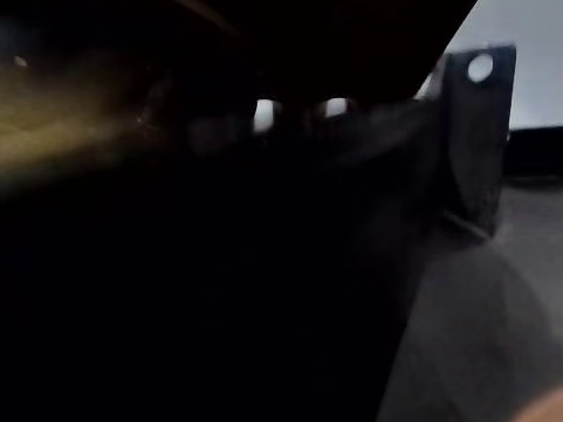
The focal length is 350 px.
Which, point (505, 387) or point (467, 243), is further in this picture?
point (467, 243)

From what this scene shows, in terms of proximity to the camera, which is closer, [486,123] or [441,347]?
[441,347]

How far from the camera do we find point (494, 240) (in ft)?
0.304

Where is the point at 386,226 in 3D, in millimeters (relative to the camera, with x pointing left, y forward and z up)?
(-25, 88, -4)

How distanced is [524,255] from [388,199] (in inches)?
1.31

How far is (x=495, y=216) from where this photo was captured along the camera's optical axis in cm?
9.6

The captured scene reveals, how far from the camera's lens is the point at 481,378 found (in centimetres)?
6.8

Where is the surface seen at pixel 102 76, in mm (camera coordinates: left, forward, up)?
(45, 89, 33)

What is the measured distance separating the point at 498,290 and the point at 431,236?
0.061 ft

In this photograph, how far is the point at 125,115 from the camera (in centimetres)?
8.4

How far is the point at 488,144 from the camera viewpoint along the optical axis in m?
0.104

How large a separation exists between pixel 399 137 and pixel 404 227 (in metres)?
0.023

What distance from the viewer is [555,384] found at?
0.066 m

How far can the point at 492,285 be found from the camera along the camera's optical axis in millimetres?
84

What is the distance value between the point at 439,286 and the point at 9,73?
11.0 centimetres

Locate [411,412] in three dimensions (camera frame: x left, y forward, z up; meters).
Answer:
(-0.023, 0.062, -0.036)

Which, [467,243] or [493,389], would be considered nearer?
[493,389]

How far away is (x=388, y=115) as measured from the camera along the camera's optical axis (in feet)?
0.307

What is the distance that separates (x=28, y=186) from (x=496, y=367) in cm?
10.5

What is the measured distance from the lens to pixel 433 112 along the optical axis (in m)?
0.102
